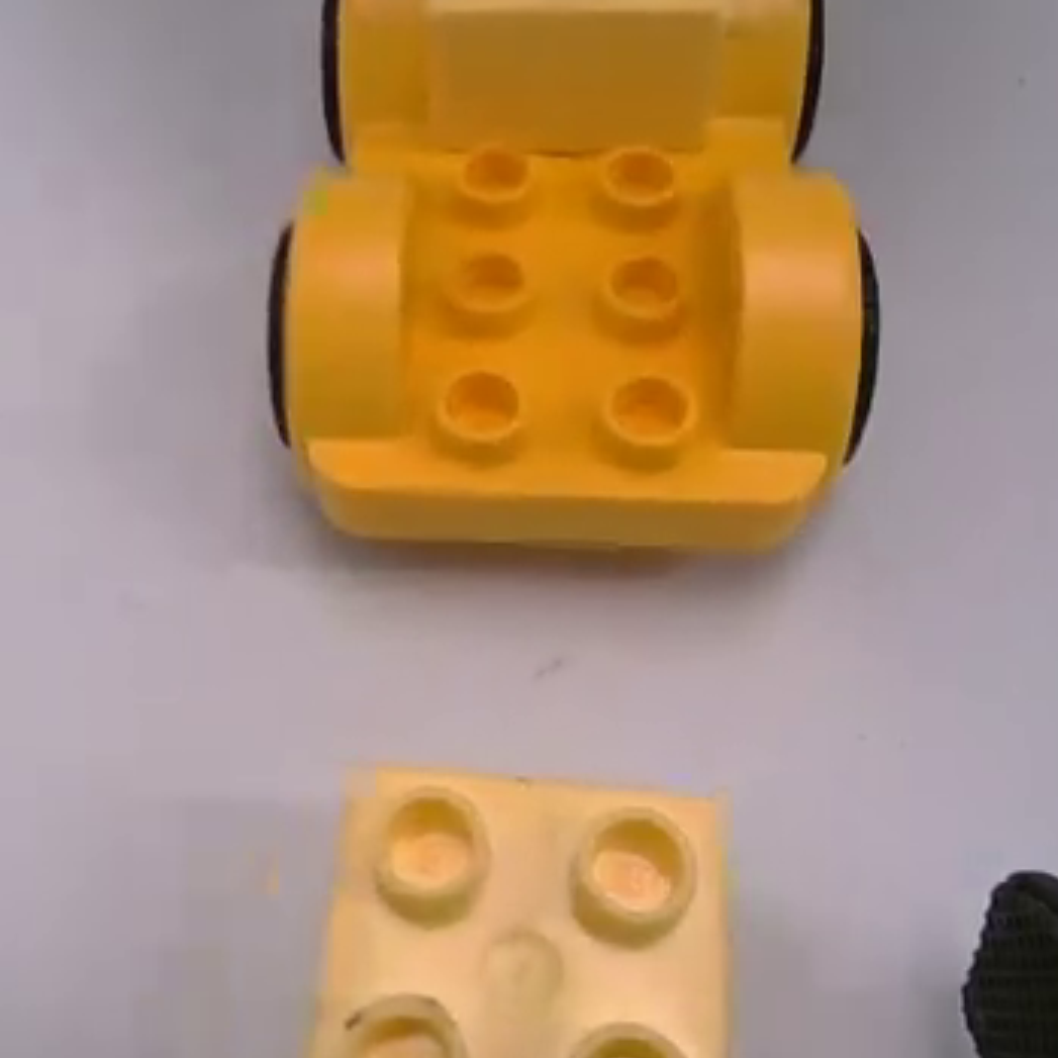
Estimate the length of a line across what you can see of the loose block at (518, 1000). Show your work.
True span: about 3.2 cm
Edges: (316, 1000), (729, 1000)
Apparent span = 729 - 316 = 413 px
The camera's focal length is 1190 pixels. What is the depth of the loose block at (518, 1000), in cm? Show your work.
Distance = focal length * true span / apparent span = 1190 * 3.2 / 413 = 9.2 cm
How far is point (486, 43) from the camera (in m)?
0.129
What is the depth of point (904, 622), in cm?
12.8
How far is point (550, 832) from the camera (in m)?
0.099
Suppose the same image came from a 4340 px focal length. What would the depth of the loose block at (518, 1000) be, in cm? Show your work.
Distance = focal length * true span / apparent span = 4340 * 3.2 / 413 = 33.6 cm
